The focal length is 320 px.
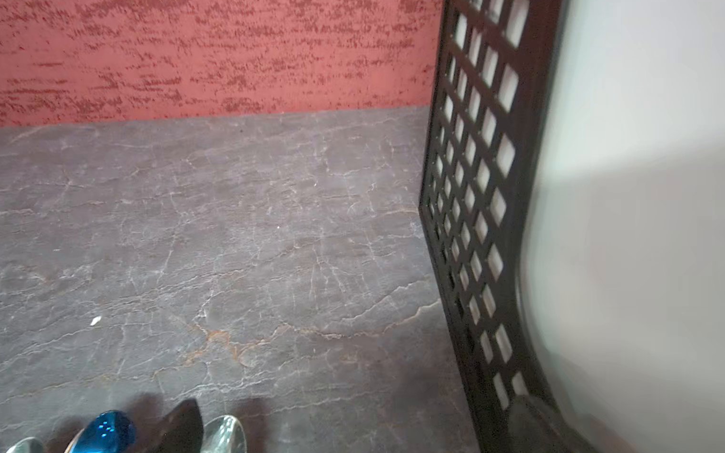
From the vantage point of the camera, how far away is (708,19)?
7.1 centimetres

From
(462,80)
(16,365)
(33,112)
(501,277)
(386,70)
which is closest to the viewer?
(501,277)

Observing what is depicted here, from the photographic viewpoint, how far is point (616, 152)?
0.10m

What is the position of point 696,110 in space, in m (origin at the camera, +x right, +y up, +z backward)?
(0.076, 0.025, -0.075)

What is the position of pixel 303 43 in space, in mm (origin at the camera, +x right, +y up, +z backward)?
(-68, 197, -374)

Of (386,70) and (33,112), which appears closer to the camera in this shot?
(386,70)

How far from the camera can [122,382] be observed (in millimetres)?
204

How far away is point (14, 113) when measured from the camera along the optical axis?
43.4 centimetres

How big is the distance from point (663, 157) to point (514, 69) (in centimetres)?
6.1

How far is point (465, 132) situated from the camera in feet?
0.58

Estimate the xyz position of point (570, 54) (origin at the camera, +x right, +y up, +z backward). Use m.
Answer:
(0.068, 0.052, -0.107)

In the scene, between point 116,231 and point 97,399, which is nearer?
point 97,399

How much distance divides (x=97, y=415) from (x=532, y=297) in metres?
0.26

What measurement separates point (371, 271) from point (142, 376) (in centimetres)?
17.1

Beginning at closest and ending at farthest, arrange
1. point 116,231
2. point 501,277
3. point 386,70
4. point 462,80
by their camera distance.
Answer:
1. point 501,277
2. point 462,80
3. point 116,231
4. point 386,70

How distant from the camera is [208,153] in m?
0.37

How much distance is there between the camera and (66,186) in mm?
338

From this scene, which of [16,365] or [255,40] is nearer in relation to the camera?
[16,365]

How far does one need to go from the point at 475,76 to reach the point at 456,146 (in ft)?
0.13

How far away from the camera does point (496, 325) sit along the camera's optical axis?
0.495 ft

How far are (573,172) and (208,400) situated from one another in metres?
0.22

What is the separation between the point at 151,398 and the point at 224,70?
344mm

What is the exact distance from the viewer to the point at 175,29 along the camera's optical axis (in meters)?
0.36
